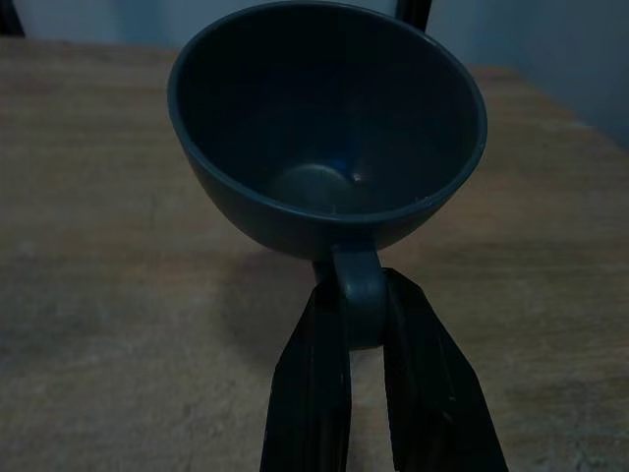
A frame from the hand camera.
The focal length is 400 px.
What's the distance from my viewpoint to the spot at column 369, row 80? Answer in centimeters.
14.9 cm
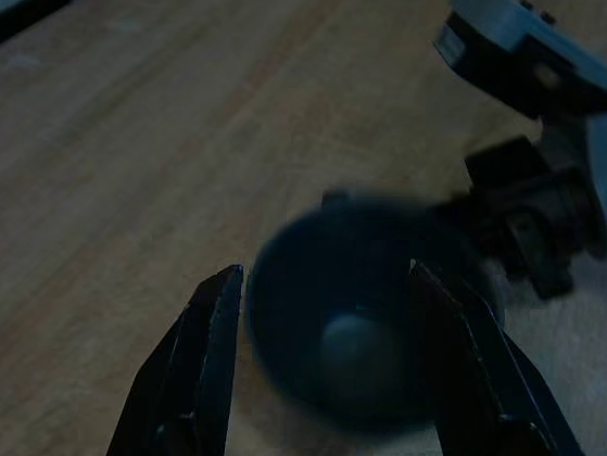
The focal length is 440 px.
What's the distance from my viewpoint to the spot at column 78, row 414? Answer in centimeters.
20.4 cm
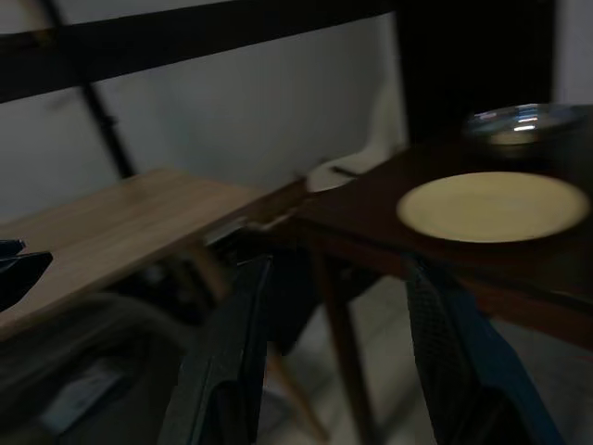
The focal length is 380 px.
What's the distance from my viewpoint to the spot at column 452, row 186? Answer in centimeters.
55.0 cm
